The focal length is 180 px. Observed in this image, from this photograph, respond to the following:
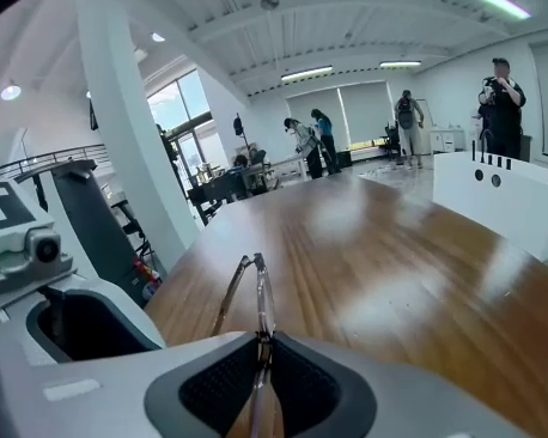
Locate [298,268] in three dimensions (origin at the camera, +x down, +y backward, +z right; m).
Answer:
(0.072, -0.257, 0.037)

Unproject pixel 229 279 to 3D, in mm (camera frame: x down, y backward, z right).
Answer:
(97, -276, -73)

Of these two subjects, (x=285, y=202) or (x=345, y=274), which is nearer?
(x=345, y=274)

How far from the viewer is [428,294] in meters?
0.147

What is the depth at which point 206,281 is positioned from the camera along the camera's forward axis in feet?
0.936

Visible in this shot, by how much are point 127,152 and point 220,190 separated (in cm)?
71.8

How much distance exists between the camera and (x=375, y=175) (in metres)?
3.429

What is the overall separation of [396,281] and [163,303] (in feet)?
1.134

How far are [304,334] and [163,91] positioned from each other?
7.575 metres

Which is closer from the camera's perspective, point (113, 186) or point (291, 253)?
point (291, 253)

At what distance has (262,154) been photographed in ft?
9.144

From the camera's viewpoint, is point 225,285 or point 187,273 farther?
point 187,273

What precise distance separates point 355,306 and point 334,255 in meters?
0.102

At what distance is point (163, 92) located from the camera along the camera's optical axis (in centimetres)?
498.4

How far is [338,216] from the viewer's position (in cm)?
38.9

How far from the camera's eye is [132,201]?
2.759ft

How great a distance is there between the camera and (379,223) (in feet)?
1.022

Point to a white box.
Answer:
(509, 199)
